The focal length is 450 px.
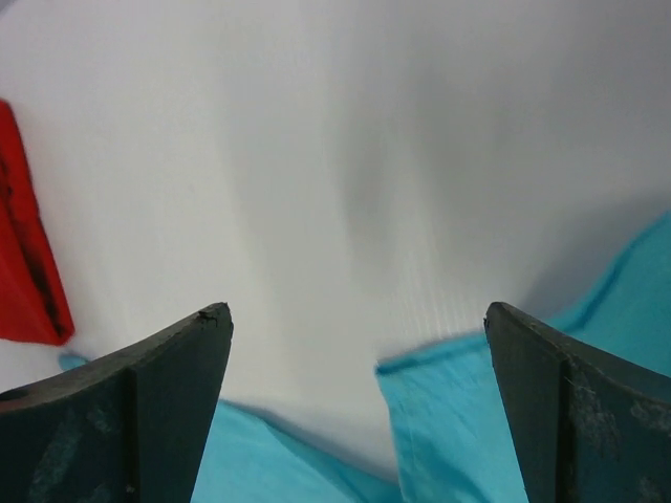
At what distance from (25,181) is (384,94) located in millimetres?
338

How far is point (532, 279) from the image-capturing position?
0.184 m

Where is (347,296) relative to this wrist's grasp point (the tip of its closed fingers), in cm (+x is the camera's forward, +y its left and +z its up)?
(9.2, 0.1, -0.4)

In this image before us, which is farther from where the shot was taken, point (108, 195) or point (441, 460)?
point (108, 195)

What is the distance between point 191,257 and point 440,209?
177 millimetres

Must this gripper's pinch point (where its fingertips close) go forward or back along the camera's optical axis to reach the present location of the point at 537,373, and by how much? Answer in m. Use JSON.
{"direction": "back", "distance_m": 0.044}

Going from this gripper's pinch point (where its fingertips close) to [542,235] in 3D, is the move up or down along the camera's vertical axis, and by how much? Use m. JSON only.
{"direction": "up", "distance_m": 0.027}

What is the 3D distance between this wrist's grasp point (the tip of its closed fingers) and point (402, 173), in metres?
0.082

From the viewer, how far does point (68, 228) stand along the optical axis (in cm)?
38.3

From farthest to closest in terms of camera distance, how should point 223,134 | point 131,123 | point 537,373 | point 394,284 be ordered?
point 131,123 > point 223,134 > point 394,284 > point 537,373

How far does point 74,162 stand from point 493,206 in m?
0.316

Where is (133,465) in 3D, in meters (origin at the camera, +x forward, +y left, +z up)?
(0.089, 0.039, -0.042)

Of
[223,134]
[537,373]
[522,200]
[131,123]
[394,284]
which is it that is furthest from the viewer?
[131,123]

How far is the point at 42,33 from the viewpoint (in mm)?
335

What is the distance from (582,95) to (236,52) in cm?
17.1

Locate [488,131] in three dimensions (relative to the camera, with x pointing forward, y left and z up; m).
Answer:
(0.180, -0.061, 0.048)

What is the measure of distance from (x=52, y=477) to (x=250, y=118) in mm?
208

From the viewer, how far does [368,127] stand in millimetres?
209

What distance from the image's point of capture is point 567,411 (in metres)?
0.089

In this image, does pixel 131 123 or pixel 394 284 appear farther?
pixel 131 123

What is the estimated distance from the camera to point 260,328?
0.284 m

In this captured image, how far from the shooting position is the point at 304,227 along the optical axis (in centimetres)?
24.5

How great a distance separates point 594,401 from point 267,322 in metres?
0.220

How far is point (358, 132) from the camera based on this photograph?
0.213 m

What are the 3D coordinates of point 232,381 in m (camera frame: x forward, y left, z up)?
(0.314, 0.071, -0.090)

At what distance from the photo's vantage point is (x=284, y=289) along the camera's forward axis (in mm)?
264

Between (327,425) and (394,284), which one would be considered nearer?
(394,284)
